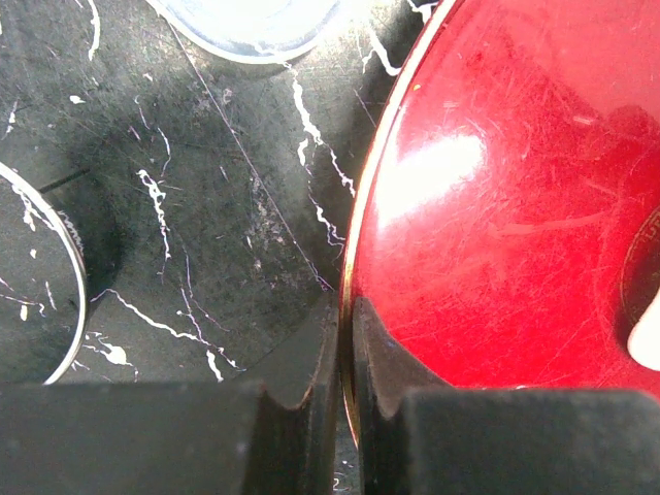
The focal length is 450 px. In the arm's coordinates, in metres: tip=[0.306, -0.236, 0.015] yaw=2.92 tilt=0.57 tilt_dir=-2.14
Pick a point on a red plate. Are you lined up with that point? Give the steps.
Red plate: pixel (586, 116)
Where the gripper would land: (343, 302)
Error right in the picture ≈ 0.081 m
Error up in the picture ≈ 0.060 m
Picture right, in the arm's axes = (cos(yaw), sin(yaw)) = (cos(2.92), sin(2.92)) = (-0.976, 0.220)
Picture up, in the arm's axes = (-sin(yaw), cos(yaw)) = (-0.220, -0.976)
Move = error right × picture right + error up × picture up = 0.081 × (-0.976, 0.220) + 0.060 × (-0.220, -0.976) = (-0.092, -0.041) m
Target = tip + move = (0.306, -0.236) + (-0.092, -0.041) = (0.214, -0.277) m
Length of the move = √((-0.092)² + (-0.041)²) = 0.101 m
Lined up (within 0.02 m)? 0.101 ≥ 0.02, so no
